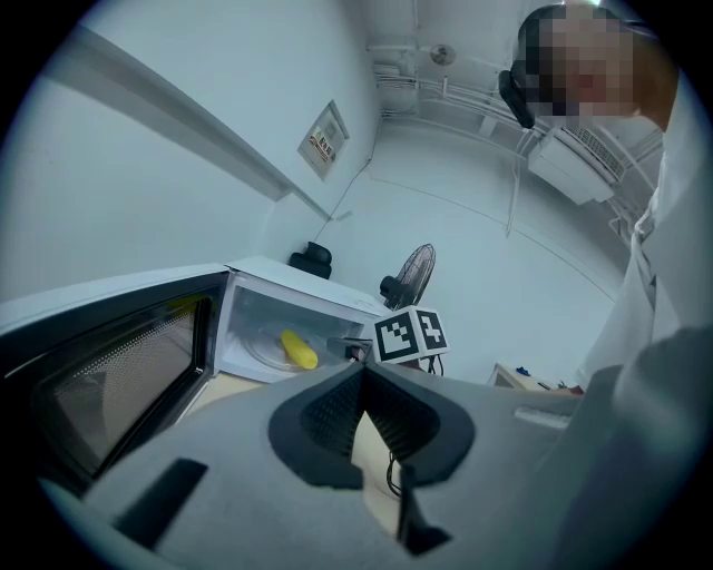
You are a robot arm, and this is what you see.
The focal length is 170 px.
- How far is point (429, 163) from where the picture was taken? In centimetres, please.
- 159.1cm
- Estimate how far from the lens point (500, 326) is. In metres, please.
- 1.400m
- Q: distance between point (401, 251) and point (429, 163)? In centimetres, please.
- 110.1cm
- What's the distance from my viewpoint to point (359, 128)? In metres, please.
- 1.380m
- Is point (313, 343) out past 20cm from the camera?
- Yes
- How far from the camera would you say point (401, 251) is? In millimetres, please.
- 1645mm
